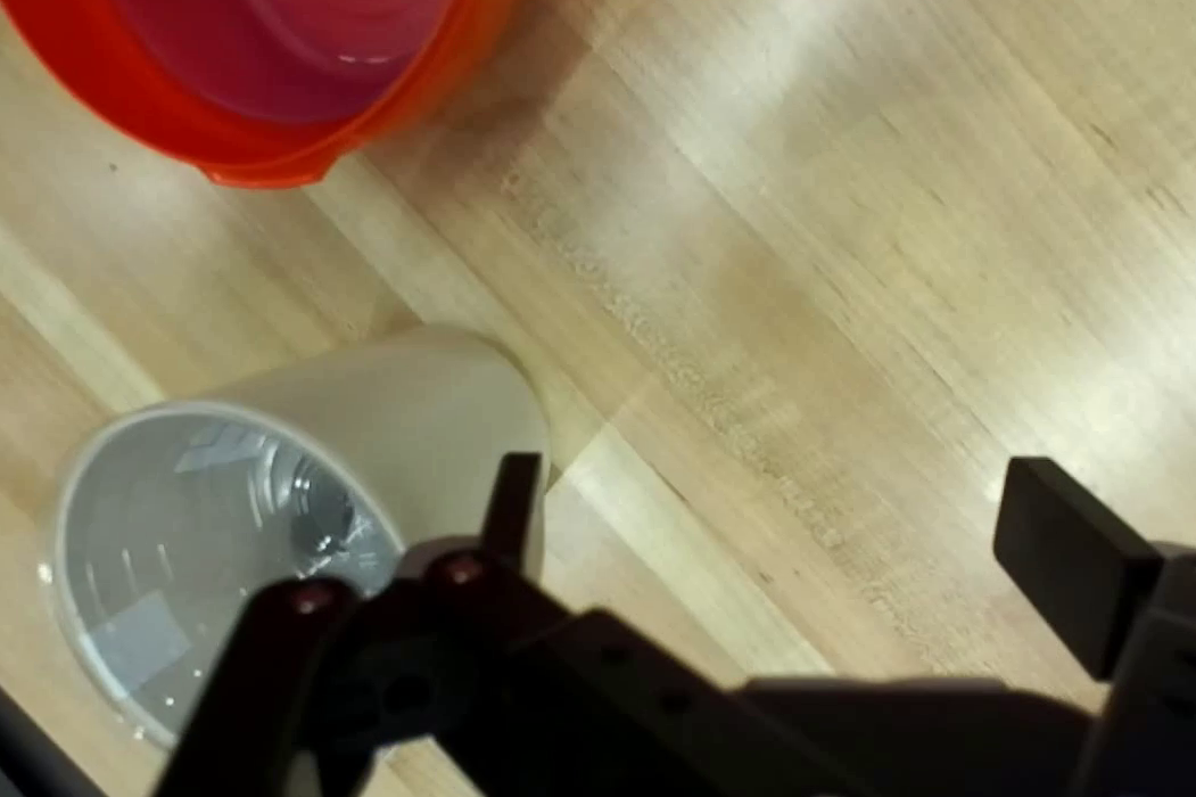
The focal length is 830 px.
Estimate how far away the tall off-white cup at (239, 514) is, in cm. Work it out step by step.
Physical size ≈ 14.2 cm
Edge pixels: (67, 634), (487, 344)
Apparent size = √((487 − 67)² + (634 − 344)²) = 510 px
Distance from the camera = focal length × physical size / apparent size = 830 × 14.2 / 510 = 23.1 cm
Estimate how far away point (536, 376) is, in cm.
29.2
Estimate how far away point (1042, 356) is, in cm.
24.9
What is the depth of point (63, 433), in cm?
35.3
